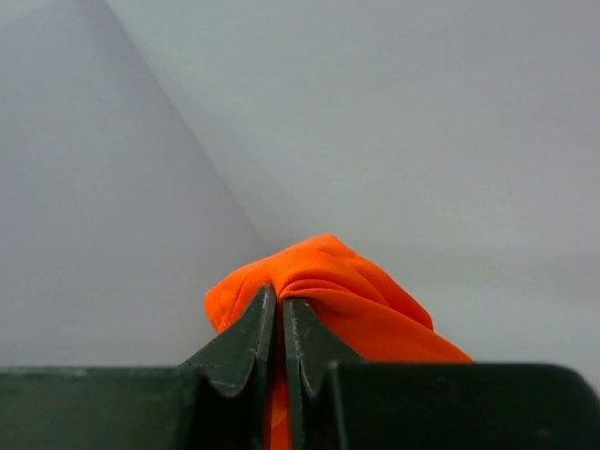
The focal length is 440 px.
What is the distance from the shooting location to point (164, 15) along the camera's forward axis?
0.765 meters

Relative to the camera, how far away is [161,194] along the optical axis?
2.973 ft

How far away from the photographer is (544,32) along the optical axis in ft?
1.347

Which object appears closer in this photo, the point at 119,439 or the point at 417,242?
the point at 119,439

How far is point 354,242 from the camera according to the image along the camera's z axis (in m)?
0.814

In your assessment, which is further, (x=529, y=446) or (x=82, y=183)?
(x=82, y=183)

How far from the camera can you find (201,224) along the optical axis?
3.167 ft

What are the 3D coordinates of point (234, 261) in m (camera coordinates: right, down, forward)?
(-0.155, 0.087, 1.019)

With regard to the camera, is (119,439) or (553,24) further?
(553,24)

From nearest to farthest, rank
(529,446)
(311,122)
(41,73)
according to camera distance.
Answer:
(529,446) → (311,122) → (41,73)

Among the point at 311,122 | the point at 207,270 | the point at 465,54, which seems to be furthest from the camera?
the point at 207,270

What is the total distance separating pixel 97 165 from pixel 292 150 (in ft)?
1.259

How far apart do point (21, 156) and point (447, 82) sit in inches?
27.62

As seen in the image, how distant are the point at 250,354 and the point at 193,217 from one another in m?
0.899

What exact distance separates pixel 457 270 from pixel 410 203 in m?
0.130

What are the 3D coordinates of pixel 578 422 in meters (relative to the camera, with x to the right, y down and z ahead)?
(0.020, 0.014, 0.031)

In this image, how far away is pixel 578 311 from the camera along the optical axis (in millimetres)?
578

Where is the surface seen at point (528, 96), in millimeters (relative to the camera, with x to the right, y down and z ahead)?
(234, -131, 455)

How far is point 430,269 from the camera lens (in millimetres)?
720

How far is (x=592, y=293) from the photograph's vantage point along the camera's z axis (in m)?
0.547

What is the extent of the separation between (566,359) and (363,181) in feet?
1.298

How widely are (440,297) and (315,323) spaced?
2.270 ft

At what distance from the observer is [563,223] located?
517mm
